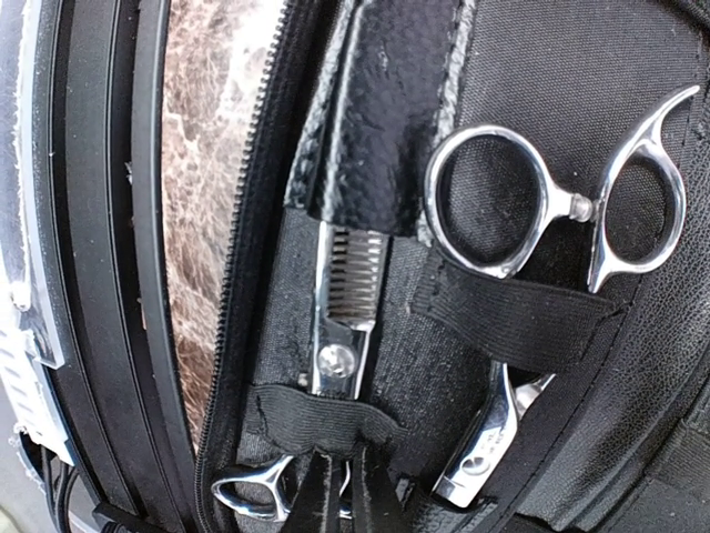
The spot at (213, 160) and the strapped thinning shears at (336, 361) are 2.2 inches apart.
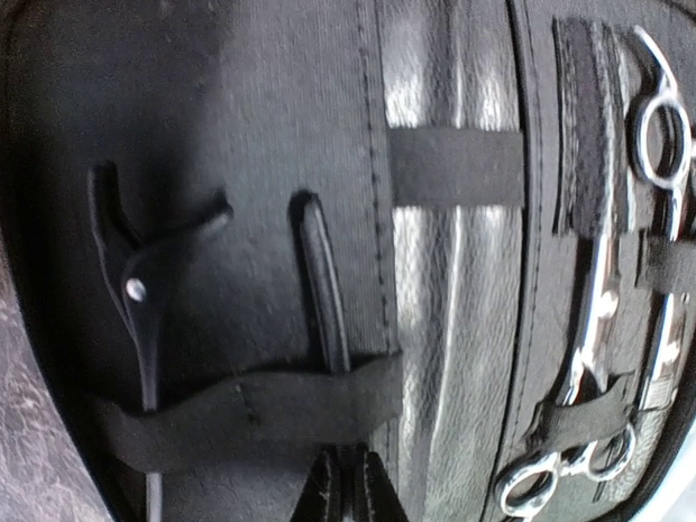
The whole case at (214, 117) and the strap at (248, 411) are 2.5 inches apart.
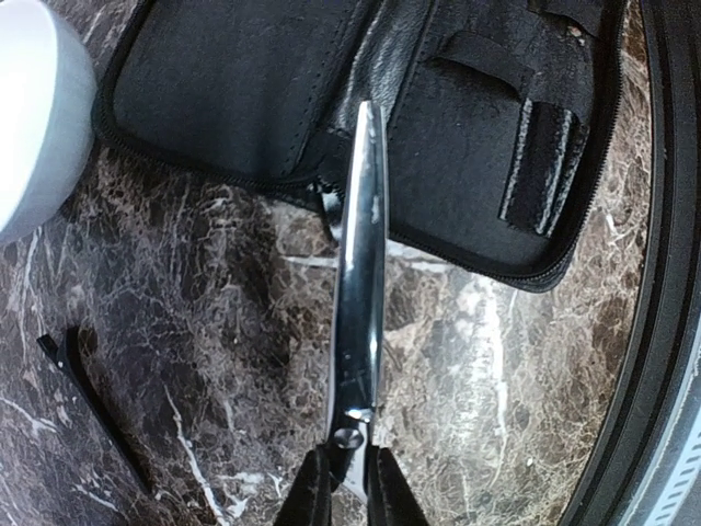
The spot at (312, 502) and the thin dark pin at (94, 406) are 7.1 inches apart.
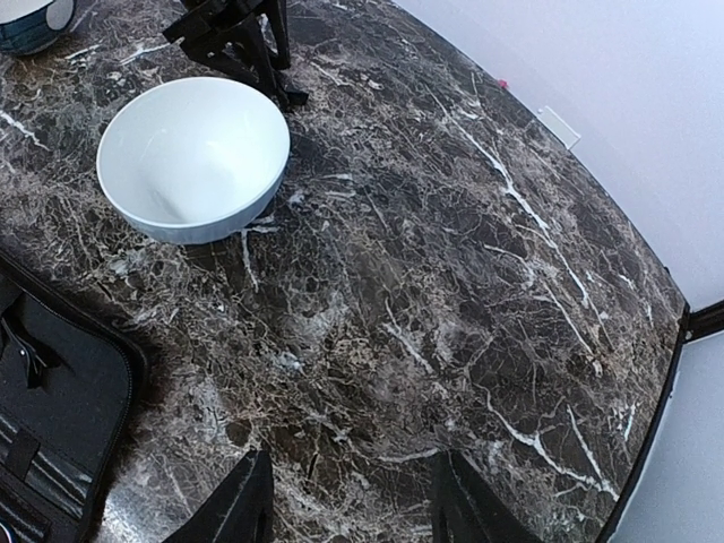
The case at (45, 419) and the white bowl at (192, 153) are 8.0 inches apart.
